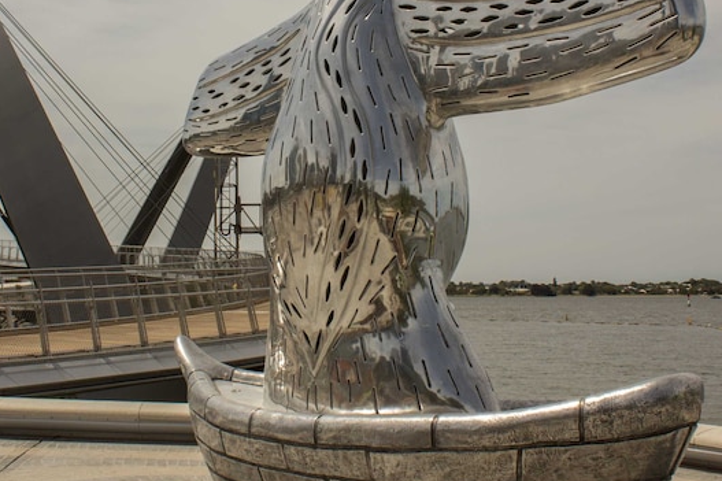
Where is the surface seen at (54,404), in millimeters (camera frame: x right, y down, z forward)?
(-2394, 1282, 7933)

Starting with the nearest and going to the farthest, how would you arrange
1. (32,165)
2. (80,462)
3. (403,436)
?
(403,436), (80,462), (32,165)

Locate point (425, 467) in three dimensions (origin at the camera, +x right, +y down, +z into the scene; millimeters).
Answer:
(255, 907, 4161)

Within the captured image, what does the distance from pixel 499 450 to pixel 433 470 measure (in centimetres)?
31

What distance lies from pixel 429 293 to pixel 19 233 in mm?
13847

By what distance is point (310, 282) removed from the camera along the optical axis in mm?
5112

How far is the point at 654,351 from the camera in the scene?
107ft

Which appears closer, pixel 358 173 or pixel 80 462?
pixel 358 173

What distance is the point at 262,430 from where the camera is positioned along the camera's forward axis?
15.7ft

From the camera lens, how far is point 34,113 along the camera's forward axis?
58.0 feet

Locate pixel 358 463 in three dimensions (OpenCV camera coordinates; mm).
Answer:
(-14, 942, 4382)

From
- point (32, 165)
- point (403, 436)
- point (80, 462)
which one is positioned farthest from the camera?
point (32, 165)

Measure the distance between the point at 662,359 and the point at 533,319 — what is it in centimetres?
3364

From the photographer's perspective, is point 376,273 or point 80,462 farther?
point 80,462

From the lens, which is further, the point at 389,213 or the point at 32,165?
the point at 32,165

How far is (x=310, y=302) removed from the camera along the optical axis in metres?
5.09

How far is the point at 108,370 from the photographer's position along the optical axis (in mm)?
11486

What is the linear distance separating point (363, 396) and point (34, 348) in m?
9.03

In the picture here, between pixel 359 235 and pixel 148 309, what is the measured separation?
16592 millimetres

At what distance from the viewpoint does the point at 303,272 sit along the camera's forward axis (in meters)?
5.15

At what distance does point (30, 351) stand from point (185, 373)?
7161 millimetres

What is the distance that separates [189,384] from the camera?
5.71 m

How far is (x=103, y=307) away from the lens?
18.1 m
